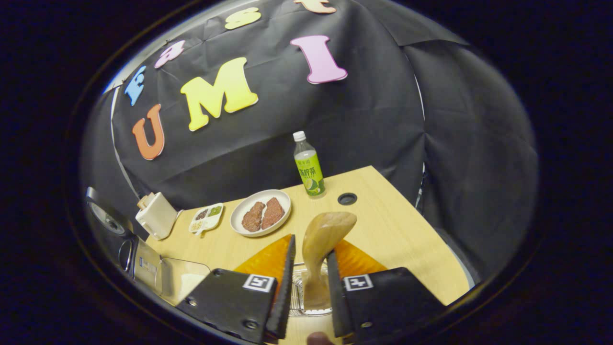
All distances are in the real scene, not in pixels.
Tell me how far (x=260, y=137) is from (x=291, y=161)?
0.179 metres

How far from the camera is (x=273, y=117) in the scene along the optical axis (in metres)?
0.573

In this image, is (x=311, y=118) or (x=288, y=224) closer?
(x=288, y=224)

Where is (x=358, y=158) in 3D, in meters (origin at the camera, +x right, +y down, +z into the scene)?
(0.235, -0.088, 0.678)

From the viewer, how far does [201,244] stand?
0.375 metres

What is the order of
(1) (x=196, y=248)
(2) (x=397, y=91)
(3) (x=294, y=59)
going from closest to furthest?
(1) (x=196, y=248)
(3) (x=294, y=59)
(2) (x=397, y=91)

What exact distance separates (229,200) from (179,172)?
1.103ft

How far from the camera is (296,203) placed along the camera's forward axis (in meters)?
0.466

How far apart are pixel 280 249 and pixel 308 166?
12.48 inches

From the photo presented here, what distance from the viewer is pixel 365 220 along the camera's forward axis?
0.331m

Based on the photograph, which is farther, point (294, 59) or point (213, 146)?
point (213, 146)

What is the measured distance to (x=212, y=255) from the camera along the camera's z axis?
330mm

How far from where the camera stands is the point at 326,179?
21.44 inches

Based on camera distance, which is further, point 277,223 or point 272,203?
point 272,203

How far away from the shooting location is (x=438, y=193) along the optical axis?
1.966ft

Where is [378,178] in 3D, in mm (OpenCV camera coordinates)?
(227, 14, 458)

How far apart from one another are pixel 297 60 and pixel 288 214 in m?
0.676

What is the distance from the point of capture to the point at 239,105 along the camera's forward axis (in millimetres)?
540

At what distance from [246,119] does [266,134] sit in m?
0.113

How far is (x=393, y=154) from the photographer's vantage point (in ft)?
2.229

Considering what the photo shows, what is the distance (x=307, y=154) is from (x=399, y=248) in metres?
0.340

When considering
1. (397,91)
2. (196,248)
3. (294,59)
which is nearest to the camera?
(196,248)

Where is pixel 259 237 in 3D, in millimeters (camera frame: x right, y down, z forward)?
(-131, 191, 372)
